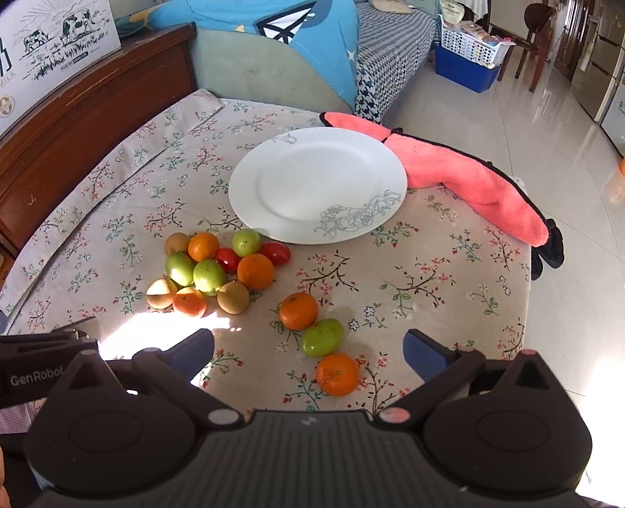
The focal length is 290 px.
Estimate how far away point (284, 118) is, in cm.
44.4
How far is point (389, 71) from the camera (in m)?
0.638
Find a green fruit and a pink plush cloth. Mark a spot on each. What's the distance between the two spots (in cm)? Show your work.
Green fruit: at (322, 339), depth: about 21.3 cm
Pink plush cloth: at (493, 196), depth: about 28.8 cm
Difference across the image: about 25.0 cm
Depth difference = 28.8 - 21.3 = 7.5 cm
Distance = sqrt(difference across the image^2 + depth difference^2) = sqrt(25.0^2 + 7.5^2) = 26.1 cm
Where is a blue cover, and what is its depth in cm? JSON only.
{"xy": [320, 29], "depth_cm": 32.9}
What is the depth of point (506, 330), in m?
0.232
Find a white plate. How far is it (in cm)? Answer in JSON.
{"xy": [313, 186], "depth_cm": 33.1}
